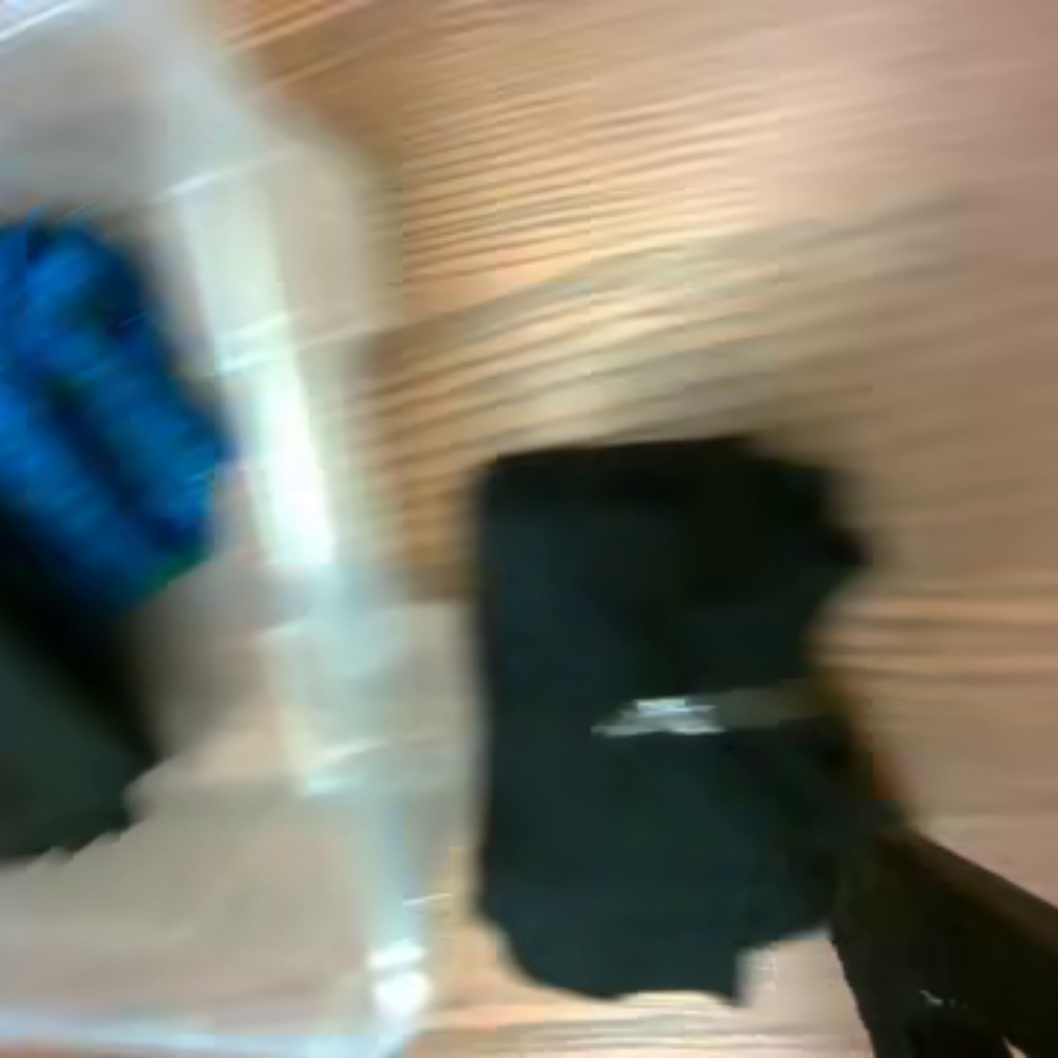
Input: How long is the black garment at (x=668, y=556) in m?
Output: roughly 0.187 metres
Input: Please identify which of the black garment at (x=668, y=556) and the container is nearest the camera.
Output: the black garment
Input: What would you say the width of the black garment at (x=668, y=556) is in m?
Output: roughly 0.108 metres
